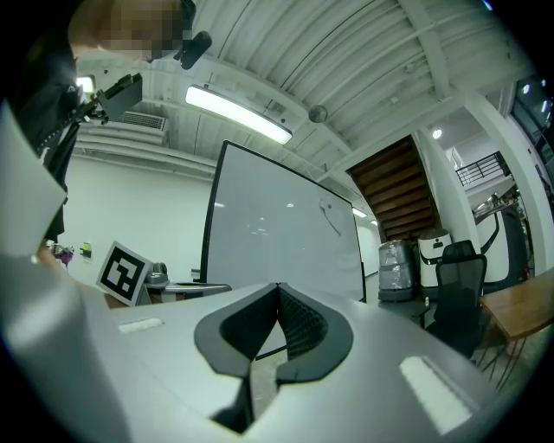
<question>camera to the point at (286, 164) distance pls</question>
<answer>2282 mm</answer>
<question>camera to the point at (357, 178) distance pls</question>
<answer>2164 mm</answer>
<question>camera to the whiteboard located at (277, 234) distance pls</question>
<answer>564 mm</answer>
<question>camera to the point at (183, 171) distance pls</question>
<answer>1802 mm</answer>
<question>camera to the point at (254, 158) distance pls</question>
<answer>604 mm</answer>
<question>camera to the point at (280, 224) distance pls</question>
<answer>588 mm</answer>
